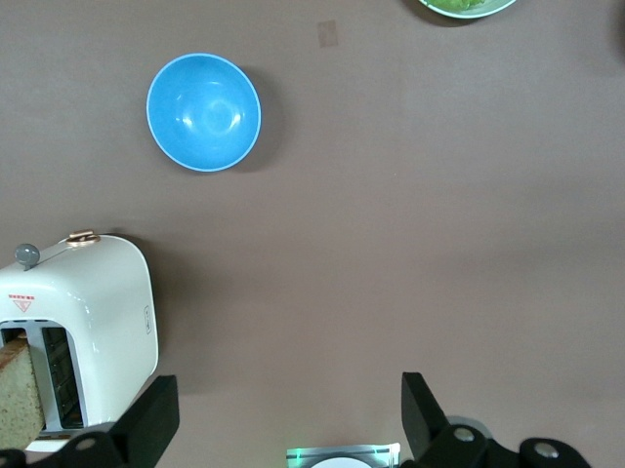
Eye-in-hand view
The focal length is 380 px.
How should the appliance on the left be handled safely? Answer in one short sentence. Let it cool and keep clear of the hot slots before touching it.
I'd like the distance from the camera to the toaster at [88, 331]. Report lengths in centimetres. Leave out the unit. 39.9
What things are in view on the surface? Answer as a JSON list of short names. ["blue bowl", "white toaster", "slice of bread", "pale dish with green contents", "object with a white round part and pale green edges"]
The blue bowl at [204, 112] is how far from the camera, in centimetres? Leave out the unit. 49.2
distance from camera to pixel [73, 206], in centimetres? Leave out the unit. 52.5
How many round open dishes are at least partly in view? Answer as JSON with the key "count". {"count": 2}
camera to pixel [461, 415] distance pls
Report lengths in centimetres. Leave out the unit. 63.5
